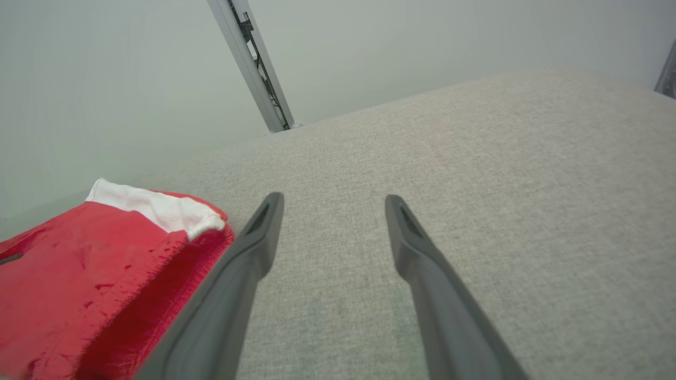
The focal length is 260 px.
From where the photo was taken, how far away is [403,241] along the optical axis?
8.3 cm

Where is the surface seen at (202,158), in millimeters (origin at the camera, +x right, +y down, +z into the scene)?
(-191, -40, 365)

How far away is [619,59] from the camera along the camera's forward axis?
0.563m

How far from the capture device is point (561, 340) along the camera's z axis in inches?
4.11

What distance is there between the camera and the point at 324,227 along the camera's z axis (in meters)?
0.185

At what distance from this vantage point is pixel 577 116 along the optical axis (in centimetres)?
21.3

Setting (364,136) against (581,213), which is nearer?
(581,213)

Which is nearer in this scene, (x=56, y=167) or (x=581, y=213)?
(x=581, y=213)

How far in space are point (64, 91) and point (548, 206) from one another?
0.897 meters

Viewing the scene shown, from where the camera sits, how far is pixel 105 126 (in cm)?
62.3

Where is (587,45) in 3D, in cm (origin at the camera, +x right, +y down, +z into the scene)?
(55.9, -31.7, 54.7)

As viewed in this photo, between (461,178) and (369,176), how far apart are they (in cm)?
7.0

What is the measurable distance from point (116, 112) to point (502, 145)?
0.788 m

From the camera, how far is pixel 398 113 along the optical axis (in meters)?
0.303

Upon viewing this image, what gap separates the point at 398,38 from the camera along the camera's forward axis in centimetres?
54.6

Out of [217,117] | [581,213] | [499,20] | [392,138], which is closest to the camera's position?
[581,213]

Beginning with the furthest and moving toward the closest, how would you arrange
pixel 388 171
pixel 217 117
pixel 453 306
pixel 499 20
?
1. pixel 217 117
2. pixel 499 20
3. pixel 388 171
4. pixel 453 306

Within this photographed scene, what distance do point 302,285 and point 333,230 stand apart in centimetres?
4.3

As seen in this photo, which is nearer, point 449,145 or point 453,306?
point 453,306

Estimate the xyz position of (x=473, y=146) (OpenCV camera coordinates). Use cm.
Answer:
(11.3, -3.3, 21.3)

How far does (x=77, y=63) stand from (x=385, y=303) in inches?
31.15

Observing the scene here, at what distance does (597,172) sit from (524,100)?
0.395ft

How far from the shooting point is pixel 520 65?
1.889 ft
